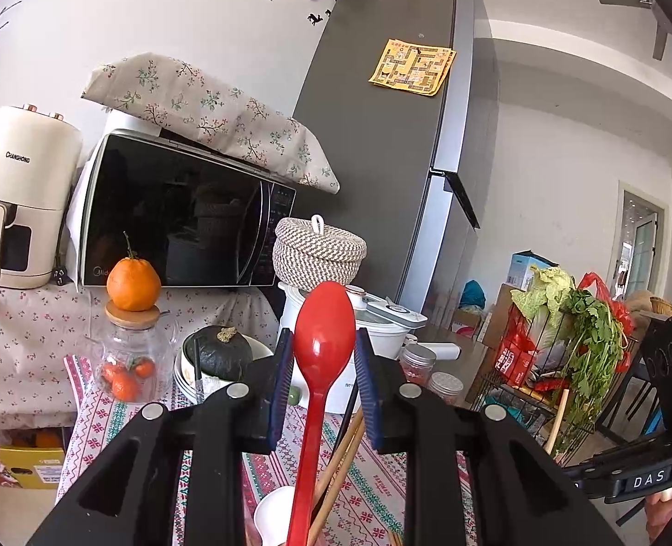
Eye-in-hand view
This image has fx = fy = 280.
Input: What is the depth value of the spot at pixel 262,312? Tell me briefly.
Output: Somewhere near 71.1 centimetres.
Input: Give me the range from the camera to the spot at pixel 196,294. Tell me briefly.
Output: The camera is 55.7 centimetres from the spot at pixel 196,294.
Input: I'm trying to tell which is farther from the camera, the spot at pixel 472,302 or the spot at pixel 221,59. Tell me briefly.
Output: The farther one is the spot at pixel 472,302.
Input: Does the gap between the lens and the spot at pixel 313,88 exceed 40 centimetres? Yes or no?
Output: Yes.
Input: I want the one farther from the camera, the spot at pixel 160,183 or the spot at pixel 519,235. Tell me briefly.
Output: That would be the spot at pixel 519,235.
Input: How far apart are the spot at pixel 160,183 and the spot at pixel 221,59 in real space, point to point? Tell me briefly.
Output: That's roughly 56.9 centimetres.
